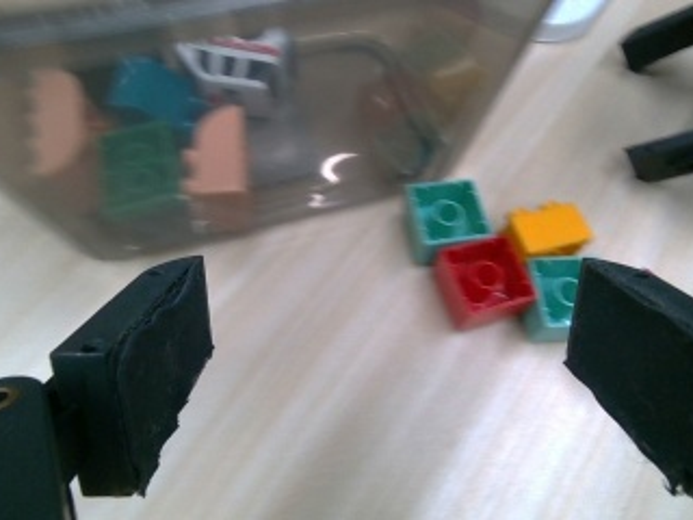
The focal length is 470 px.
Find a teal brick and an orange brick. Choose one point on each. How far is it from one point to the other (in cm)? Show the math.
Teal brick: at (447, 213), depth: about 21.9 cm
Orange brick: at (548, 228), depth: about 20.1 cm
Gap in the image plane: about 4.1 cm
Depth gap = 21.9 - 20.1 = 1.8 cm
Total distance = sqrt(gap in the image plane^2 + depth gap^2) = sqrt(4.1^2 + 1.8^2) = 4.5 cm
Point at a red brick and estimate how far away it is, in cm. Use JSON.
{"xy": [484, 280], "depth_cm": 20.7}
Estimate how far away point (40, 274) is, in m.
0.21
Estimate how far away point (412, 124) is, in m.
0.18
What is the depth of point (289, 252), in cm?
22.4
